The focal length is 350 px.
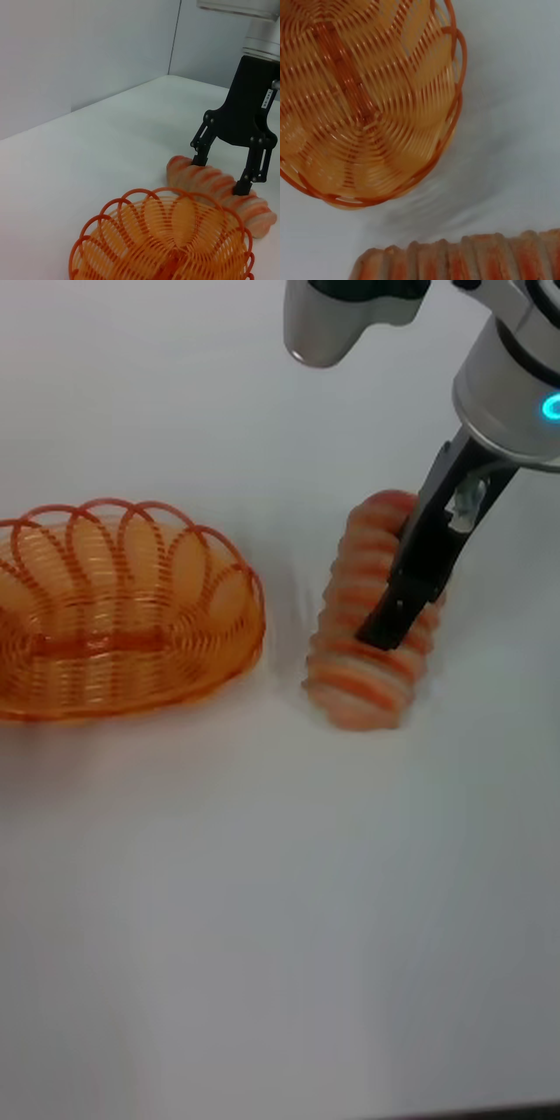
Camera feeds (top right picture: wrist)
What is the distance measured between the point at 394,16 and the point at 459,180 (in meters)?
0.104

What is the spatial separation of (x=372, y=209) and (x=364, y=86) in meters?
0.072

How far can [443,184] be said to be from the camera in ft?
0.686

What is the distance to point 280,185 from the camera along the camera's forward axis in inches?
8.21

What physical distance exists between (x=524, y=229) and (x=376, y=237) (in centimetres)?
8.4

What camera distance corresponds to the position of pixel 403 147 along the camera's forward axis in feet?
0.648

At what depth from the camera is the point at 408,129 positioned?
20.0 cm

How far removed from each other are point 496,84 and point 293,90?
12.2 centimetres

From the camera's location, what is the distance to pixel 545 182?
0.210 meters

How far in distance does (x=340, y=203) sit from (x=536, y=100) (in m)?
0.134

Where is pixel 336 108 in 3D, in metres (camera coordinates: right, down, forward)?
(-0.048, -0.018, 0.202)

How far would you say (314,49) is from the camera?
0.686 ft

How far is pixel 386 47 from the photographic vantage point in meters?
0.211

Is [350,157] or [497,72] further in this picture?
[497,72]

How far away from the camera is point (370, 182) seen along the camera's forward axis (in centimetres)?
18.1

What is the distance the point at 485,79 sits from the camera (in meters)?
0.226

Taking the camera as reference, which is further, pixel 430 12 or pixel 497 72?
pixel 497 72

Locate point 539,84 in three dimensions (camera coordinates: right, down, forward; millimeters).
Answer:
(74, -35, 225)

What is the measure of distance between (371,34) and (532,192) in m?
0.133

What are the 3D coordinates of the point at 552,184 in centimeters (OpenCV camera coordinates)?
(7.7, 2.5, 20.9)
